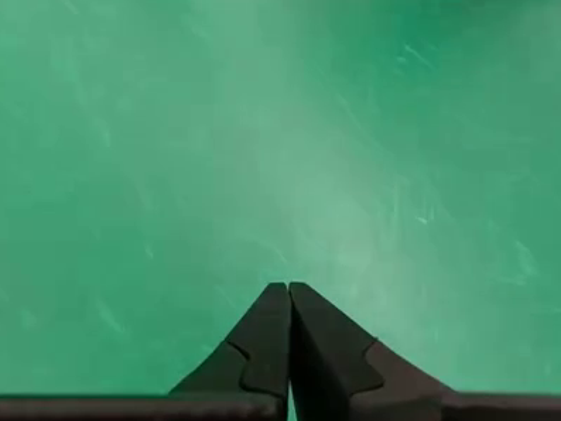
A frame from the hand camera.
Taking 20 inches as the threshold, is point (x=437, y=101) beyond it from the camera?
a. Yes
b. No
b
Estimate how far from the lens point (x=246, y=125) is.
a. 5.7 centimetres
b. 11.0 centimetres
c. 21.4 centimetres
c
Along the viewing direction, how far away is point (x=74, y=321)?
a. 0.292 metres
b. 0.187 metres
b
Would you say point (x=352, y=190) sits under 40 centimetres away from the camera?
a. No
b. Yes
b
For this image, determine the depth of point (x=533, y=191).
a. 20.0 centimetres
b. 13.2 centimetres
a
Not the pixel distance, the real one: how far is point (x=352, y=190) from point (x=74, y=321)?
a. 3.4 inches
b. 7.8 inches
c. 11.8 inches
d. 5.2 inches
d
